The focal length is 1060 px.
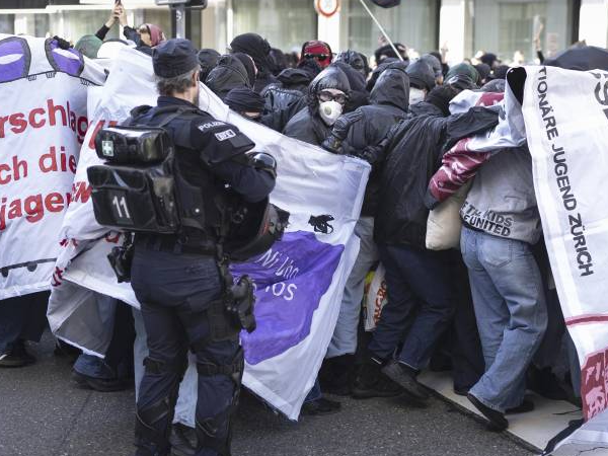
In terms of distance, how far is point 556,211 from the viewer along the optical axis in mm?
4953

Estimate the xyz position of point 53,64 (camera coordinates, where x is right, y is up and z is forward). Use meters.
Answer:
(-1.50, 0.98, 6.45)

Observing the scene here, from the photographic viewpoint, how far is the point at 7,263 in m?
6.31

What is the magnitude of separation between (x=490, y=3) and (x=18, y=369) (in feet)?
62.5

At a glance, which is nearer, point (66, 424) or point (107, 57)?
point (66, 424)

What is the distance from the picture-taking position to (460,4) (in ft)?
78.4

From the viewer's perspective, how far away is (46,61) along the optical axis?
646 cm

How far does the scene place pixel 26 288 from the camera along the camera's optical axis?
247 inches

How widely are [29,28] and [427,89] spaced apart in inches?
1163

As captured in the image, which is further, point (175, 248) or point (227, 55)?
point (227, 55)

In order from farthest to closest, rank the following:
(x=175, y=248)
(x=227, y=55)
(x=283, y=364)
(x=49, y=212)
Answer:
(x=227, y=55)
(x=49, y=212)
(x=283, y=364)
(x=175, y=248)

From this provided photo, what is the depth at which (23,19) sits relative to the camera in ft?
115

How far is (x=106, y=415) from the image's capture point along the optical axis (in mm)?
5608

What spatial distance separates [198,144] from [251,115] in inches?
80.6

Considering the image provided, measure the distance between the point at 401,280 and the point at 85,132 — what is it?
211 centimetres

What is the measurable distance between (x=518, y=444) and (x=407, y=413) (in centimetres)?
70

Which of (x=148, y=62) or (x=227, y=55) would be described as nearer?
(x=148, y=62)

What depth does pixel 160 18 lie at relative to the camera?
31.0 m

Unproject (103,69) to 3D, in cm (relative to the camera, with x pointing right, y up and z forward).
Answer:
(-121, 96, 653)

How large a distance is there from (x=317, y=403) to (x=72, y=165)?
6.77ft

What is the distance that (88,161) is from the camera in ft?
19.1

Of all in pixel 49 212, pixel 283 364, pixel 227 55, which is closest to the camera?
pixel 283 364

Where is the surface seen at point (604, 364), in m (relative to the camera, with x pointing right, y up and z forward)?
(1.37, -0.62, 4.81)
